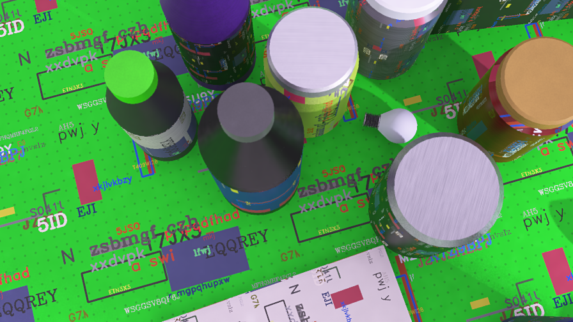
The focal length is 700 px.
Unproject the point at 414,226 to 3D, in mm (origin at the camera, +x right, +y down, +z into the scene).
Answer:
(79, 41, 436)

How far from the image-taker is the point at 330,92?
0.45 m

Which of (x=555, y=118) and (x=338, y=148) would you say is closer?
(x=555, y=118)

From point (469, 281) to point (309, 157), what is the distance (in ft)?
0.51

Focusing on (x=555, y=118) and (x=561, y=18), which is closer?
(x=555, y=118)

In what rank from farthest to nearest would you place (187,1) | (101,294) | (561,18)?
(561,18) → (101,294) → (187,1)

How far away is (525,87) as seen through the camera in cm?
44.9

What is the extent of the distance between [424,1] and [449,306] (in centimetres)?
23.3

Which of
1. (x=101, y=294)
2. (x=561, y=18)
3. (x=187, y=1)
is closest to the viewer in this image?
(x=187, y=1)

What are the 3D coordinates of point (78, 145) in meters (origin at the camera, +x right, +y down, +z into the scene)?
(-0.165, -0.012, 0.559)

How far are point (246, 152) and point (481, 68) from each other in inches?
10.36

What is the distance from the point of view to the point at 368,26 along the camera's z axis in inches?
18.73

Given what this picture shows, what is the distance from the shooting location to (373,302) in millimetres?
520

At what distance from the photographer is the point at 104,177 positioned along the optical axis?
0.55m

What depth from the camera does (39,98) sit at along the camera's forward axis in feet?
1.86

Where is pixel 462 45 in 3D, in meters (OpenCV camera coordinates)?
(0.144, -0.095, 0.576)

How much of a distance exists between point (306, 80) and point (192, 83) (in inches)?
6.04

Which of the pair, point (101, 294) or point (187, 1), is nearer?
point (187, 1)

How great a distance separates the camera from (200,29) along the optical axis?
1.465ft

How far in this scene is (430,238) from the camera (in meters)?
0.43

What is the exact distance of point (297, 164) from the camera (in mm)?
434

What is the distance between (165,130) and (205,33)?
72 mm
